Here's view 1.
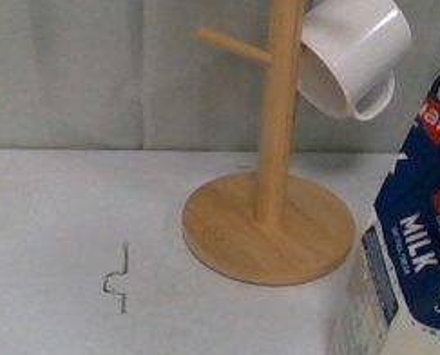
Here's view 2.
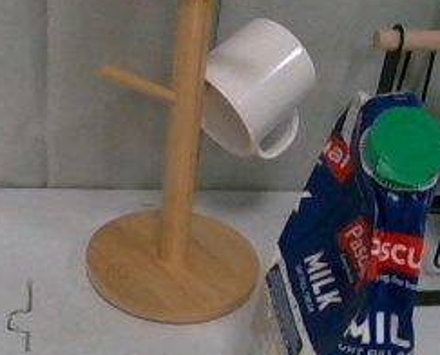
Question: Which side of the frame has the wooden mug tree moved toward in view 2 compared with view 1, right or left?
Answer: Left.

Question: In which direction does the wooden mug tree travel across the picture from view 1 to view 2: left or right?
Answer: Left.

